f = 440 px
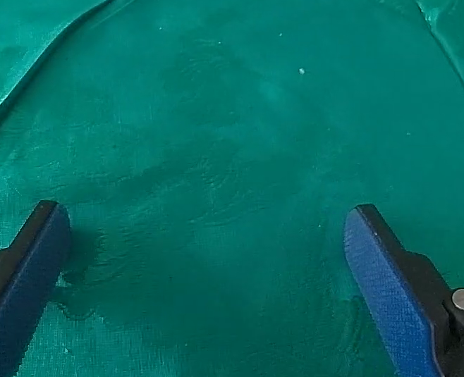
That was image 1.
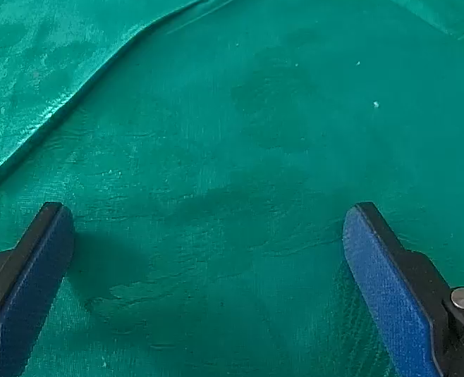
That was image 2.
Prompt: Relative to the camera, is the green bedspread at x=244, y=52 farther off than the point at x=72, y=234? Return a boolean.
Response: True

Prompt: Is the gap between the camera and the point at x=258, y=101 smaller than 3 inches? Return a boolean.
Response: False

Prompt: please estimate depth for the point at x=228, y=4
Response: About 6.4 inches.

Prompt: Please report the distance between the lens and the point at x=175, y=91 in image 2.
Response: About 5.6 inches.

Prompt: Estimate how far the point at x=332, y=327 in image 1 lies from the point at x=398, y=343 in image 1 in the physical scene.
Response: About 1.2 inches.

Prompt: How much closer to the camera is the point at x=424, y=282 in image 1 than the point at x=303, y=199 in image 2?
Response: 1.7 inches.

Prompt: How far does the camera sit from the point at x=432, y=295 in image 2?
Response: About 3.1 inches.

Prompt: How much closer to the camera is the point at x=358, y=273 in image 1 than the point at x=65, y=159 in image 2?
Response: 0.8 inches.

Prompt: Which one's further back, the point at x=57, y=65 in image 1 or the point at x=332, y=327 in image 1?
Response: The point at x=57, y=65 in image 1.

